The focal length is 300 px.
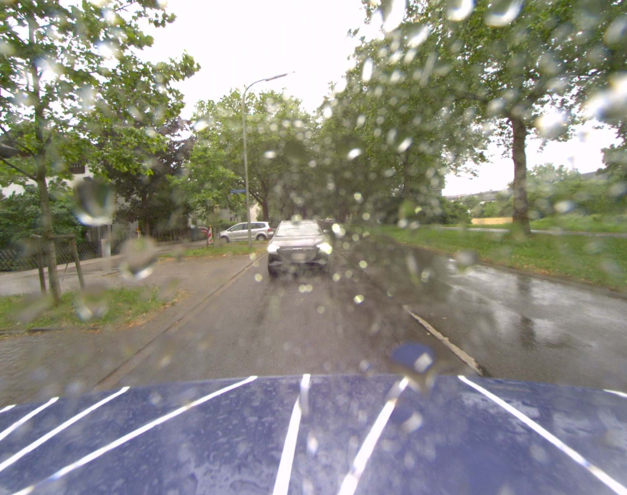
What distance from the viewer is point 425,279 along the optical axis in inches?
314

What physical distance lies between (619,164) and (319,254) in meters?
32.0

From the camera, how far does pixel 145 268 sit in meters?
12.5

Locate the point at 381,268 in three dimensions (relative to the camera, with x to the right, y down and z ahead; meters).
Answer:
(2.15, 0.66, 9.88)

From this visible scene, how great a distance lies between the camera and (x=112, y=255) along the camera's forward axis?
17167mm

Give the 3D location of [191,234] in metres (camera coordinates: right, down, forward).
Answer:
(-11.80, -1.32, 28.76)

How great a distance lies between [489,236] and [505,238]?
7.55 ft

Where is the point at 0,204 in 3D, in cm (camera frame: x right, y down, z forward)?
(-2245, -312, 2094)

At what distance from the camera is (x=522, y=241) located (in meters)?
12.9

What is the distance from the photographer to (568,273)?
23.6ft

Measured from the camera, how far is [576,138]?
14261 mm

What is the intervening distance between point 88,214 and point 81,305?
801 inches

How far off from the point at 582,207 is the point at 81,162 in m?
57.2

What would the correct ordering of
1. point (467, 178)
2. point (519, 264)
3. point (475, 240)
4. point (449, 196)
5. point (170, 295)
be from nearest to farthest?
point (170, 295) < point (519, 264) < point (475, 240) < point (467, 178) < point (449, 196)

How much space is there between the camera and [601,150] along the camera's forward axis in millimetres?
24990

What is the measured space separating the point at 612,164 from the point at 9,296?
3715 centimetres

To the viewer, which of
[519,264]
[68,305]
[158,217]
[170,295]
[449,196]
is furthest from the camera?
[449,196]

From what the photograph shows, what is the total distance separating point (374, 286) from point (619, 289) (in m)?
4.53

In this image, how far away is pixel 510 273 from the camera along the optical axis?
8.35m

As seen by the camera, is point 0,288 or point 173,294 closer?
point 173,294

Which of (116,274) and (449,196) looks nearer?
(116,274)

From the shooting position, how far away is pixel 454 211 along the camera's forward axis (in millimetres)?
51979

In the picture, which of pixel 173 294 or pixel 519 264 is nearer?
pixel 173 294
